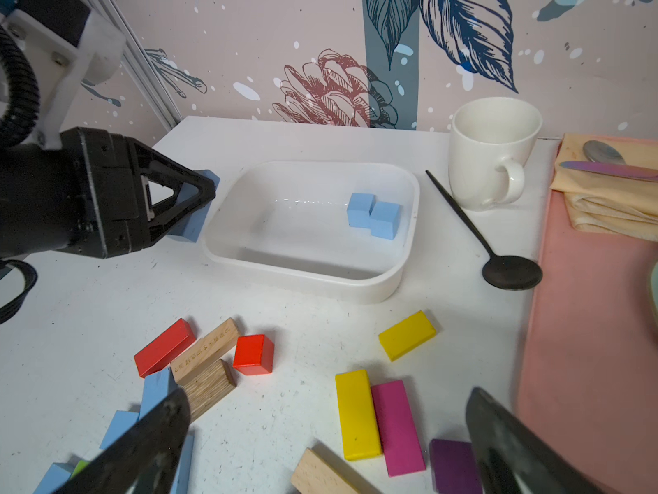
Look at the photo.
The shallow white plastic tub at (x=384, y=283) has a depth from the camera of 25 cm.
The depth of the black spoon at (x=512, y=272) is 28 cm.
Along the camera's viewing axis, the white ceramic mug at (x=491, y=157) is 27 cm out.
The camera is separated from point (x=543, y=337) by 25 cm.
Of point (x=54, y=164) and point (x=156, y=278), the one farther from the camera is point (x=156, y=278).
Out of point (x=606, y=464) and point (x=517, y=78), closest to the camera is point (x=606, y=464).
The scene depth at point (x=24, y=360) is 36 cm.
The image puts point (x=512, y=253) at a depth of 31 cm.
